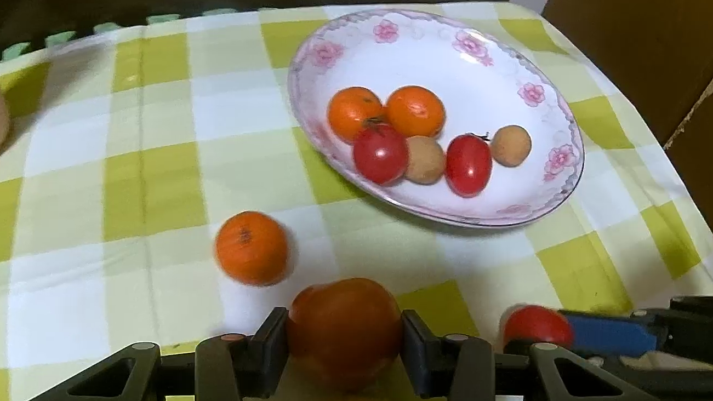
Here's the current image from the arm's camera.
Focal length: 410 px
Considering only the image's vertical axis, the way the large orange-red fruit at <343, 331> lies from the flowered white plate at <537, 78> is down.
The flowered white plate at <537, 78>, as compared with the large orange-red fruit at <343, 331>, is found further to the right in the image.
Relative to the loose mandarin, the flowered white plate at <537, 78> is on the right in the image.
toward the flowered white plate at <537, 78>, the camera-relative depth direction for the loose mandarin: farther
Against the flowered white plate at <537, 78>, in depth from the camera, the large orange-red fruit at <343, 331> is closer.
